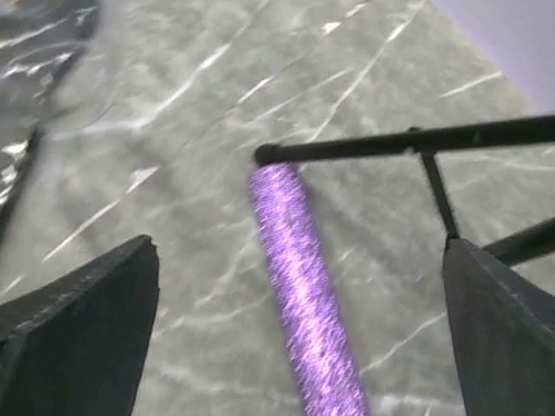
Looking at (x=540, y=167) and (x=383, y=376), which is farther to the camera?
(x=540, y=167)

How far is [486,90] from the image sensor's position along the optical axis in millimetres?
502

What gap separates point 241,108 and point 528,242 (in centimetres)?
23.2

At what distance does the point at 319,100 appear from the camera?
18.67 inches

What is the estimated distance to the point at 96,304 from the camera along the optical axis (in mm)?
110

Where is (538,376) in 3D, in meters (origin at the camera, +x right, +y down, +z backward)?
(0.035, 0.022, -0.079)

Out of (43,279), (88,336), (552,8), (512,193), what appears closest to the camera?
(88,336)

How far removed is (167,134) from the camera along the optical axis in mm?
448

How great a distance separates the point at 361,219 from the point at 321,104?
0.097m

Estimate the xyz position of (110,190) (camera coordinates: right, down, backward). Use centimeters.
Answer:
(-11.6, -1.3, -43.2)

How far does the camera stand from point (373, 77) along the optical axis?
48.7cm

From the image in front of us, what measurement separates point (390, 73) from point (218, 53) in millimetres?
141

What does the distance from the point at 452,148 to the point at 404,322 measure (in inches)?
7.37

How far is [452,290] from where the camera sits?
134 mm

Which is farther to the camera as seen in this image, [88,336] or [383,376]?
[383,376]

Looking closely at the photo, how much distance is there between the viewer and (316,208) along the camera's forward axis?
45.2 centimetres

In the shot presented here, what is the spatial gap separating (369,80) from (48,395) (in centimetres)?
42.8

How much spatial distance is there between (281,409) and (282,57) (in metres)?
0.262

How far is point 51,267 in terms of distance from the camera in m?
0.413

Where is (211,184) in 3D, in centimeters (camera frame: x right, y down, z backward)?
(-4.7, -1.8, -44.4)

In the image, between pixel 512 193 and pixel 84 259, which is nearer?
pixel 84 259

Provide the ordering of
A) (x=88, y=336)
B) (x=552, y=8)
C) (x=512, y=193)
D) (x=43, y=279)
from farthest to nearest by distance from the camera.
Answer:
(x=512, y=193) > (x=552, y=8) > (x=43, y=279) > (x=88, y=336)

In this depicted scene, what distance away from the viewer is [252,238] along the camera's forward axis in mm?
439
